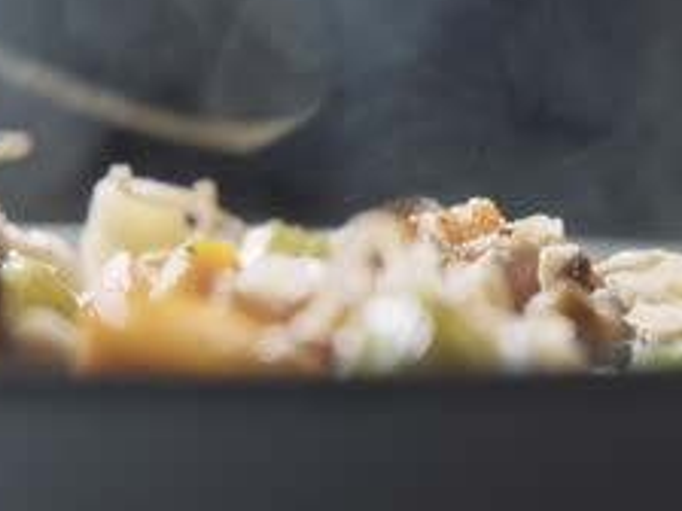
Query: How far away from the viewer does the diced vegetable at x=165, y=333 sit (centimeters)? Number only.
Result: 25.5
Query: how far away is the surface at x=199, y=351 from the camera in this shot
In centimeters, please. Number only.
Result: 25.4
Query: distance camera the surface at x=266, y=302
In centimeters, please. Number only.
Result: 29.2
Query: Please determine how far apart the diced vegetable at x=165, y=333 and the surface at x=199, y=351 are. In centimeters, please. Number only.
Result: 0.4
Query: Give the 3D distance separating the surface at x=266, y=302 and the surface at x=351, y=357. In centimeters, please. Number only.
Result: 2.4
